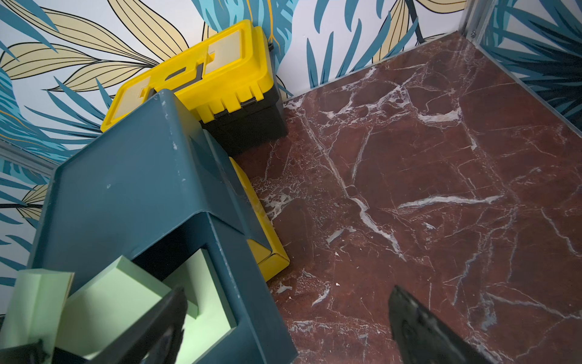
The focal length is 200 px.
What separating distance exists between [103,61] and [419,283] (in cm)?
70.8

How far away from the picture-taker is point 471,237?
0.276m

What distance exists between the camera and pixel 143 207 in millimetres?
181

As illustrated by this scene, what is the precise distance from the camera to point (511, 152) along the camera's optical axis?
0.306 meters

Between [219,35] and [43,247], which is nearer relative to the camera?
[43,247]

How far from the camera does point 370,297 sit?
0.926 feet

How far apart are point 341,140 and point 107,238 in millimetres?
381

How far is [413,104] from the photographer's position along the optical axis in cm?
40.0

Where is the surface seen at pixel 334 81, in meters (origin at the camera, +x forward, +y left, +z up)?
(0.504, -0.119, 0.224)

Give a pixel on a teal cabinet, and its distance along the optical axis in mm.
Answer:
(126, 195), 199 mm

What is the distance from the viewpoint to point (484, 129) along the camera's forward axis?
33.4cm

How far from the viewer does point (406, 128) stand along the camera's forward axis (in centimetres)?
38.1

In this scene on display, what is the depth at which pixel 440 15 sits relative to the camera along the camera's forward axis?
17.64 inches

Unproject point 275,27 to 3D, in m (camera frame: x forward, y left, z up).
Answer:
(0.435, 0.021, 0.301)

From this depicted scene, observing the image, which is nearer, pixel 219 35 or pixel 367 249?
pixel 367 249

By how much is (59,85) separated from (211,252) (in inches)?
22.98

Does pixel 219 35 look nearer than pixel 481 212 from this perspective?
No

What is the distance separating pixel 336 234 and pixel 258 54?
31.4cm
